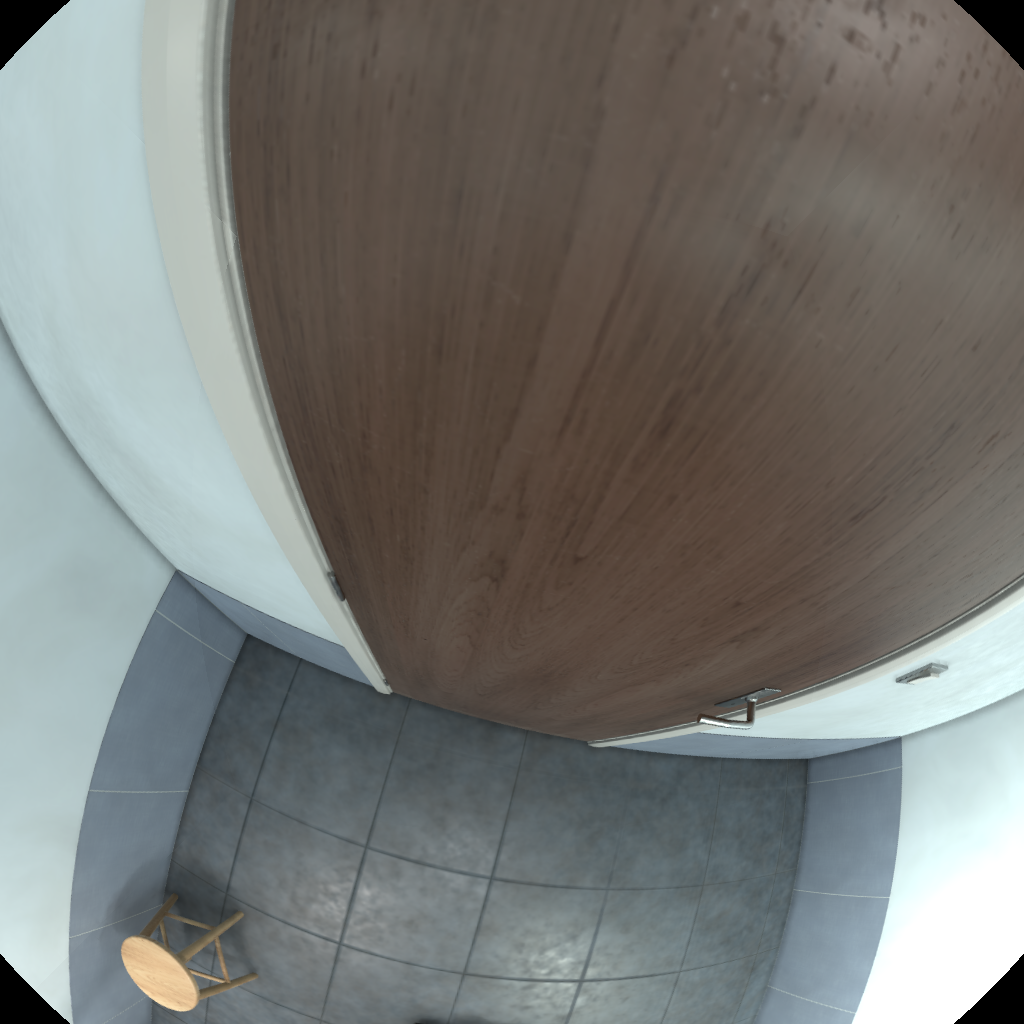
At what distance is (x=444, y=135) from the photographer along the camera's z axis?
11.5 cm

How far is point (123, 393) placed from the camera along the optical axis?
29.5cm

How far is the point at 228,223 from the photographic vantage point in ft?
0.492

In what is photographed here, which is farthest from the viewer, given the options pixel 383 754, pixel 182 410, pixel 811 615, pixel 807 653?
pixel 383 754

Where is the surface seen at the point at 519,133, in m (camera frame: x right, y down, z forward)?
(0.003, -0.149, 0.111)

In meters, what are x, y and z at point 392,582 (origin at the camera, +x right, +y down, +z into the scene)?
(-0.148, 0.087, 0.485)

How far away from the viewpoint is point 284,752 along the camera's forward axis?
45.92 inches

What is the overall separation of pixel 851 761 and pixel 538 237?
2295mm

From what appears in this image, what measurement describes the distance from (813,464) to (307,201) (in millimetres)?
320

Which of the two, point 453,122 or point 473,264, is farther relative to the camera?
point 473,264

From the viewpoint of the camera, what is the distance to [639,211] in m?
0.129

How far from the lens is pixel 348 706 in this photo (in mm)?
1330

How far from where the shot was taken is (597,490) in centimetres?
27.1

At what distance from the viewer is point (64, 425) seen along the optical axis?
0.404 m

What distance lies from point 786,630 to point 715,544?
0.686ft

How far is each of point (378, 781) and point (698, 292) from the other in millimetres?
1602

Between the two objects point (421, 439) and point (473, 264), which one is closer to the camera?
point (473, 264)

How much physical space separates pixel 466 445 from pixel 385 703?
1417mm

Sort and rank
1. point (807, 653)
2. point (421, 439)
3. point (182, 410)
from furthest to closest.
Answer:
point (807, 653), point (182, 410), point (421, 439)

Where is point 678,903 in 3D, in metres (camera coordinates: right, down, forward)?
(0.693, 1.628, 1.030)

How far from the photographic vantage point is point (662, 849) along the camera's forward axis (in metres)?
1.182

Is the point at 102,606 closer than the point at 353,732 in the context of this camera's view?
Yes

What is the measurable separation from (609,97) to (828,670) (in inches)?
27.49
